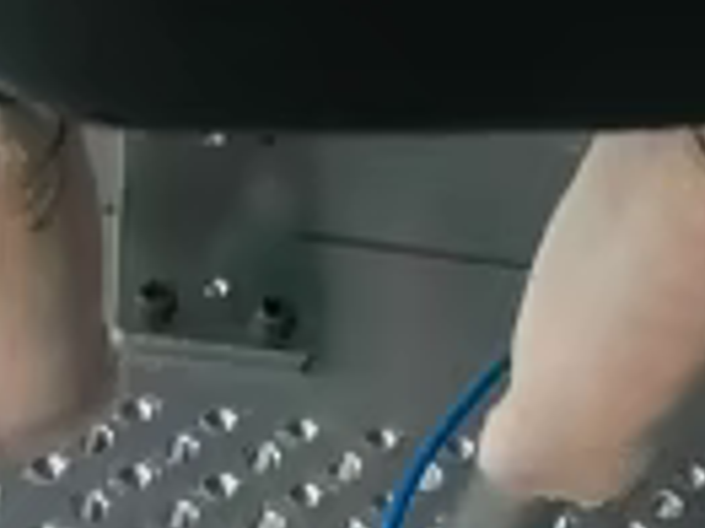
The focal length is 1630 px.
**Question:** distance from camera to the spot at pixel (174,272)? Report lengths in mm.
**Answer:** 415 millimeters

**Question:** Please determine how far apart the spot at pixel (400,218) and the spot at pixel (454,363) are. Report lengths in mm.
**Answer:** 54 millimeters

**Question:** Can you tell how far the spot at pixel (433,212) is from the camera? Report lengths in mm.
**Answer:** 465 millimeters

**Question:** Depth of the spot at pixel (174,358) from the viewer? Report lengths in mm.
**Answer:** 401 millimeters

